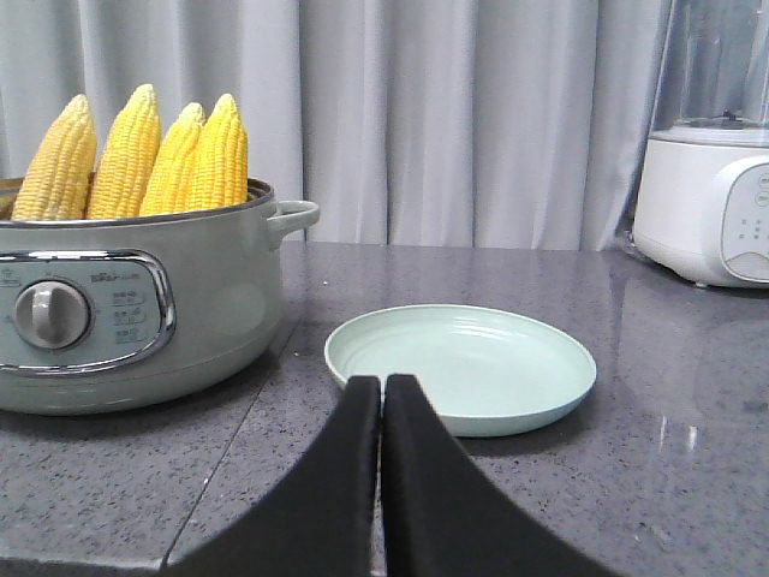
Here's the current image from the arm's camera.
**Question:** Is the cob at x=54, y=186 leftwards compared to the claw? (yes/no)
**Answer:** yes

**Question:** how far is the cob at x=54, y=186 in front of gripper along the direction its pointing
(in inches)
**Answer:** around 14.4 inches

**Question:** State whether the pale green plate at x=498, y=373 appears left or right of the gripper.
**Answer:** right

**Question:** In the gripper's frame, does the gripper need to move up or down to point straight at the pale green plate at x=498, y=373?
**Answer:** down

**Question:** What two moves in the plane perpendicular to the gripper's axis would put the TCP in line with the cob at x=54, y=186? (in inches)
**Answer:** 10.0 inches to the left, 1.5 inches down

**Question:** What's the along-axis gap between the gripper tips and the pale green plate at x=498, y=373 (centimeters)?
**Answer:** around 29.0 centimeters

